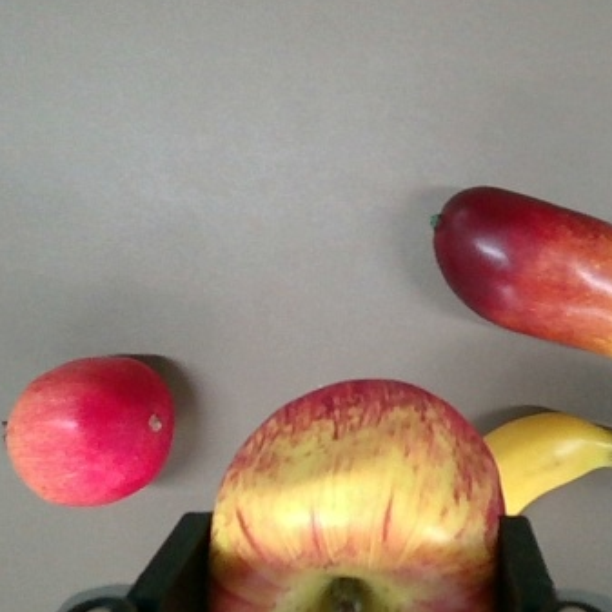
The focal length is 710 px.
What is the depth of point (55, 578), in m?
0.41
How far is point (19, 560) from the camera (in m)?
0.41
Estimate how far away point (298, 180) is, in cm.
37.7
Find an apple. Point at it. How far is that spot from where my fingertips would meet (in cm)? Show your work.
Where the fingertips would meet: pixel (353, 569), depth ≈ 16.4 cm
Apple: pixel (353, 547), depth ≈ 13.0 cm
Ahead = object depth - fingertip depth = 13.0 - 16.4 = -3.4 cm
Right of the fingertips ≈ 0.2 cm
Down from the fingertips ≈ -1.7 cm
Total distance = √(ahead² + right² + down²) = √((-3.4)² + 0.2² + (-1.7)²) = 3.8 cm
